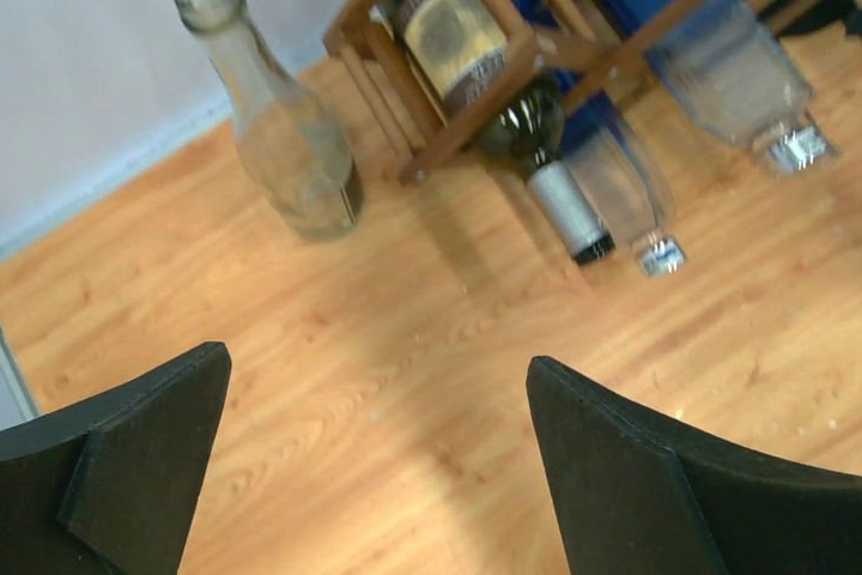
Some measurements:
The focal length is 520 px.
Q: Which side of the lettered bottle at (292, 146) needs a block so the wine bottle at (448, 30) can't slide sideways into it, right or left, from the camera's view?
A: Right
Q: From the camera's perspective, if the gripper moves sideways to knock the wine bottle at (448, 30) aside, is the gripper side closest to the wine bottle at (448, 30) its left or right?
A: Right
